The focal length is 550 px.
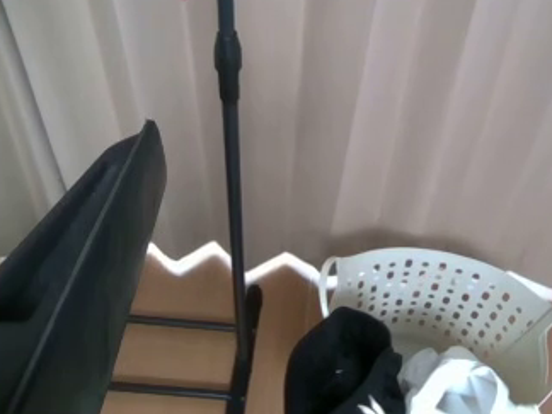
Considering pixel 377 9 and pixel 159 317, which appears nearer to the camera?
pixel 377 9

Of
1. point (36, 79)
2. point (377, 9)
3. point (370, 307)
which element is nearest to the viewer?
point (377, 9)

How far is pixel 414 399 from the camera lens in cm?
85.5

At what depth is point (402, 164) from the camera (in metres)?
1.163

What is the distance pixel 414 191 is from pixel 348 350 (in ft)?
1.418

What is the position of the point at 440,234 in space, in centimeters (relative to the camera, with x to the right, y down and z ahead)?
(39.2, 6.4, 130.3)

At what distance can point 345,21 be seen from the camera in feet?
3.031

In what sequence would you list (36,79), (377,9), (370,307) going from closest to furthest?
(377,9), (36,79), (370,307)

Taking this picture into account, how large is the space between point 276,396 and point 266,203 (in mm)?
428

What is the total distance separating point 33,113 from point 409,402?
867mm

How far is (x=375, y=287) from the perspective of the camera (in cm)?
115.9

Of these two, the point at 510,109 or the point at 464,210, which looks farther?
the point at 464,210

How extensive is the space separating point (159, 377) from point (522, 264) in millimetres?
916

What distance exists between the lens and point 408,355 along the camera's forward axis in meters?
1.297

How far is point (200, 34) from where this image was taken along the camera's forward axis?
3.278 feet

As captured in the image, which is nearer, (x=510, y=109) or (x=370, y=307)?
(x=510, y=109)

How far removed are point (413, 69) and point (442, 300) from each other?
52.3cm

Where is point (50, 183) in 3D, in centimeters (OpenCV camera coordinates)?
(-48.6, -5.4, 124.8)

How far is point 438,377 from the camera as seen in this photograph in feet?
2.886

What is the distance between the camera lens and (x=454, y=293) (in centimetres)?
118.3

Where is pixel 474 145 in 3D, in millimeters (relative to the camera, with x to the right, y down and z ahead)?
(400, -124, 1087)

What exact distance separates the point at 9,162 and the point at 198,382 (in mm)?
646

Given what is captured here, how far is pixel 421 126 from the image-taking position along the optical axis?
3.516 feet
